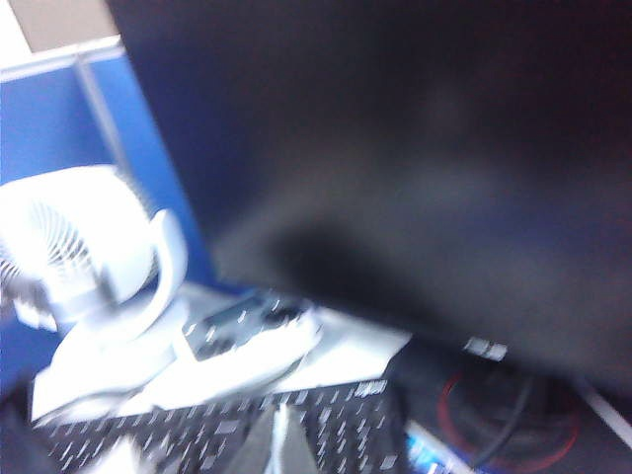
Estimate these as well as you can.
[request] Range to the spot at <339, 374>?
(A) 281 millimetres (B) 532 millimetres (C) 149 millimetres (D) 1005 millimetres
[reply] B
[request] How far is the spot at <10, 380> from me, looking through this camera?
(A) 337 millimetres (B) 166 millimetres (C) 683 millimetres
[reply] C
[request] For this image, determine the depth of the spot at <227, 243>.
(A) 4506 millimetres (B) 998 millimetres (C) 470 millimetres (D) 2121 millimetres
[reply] C
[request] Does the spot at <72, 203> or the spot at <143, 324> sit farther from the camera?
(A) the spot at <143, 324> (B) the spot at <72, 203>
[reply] A
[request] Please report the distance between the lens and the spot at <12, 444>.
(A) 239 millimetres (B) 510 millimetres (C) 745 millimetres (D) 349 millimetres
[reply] B
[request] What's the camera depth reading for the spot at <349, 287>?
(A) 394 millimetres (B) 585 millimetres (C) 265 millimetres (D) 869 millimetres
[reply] A
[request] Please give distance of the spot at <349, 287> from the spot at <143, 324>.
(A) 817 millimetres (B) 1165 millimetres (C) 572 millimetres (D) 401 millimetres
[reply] D
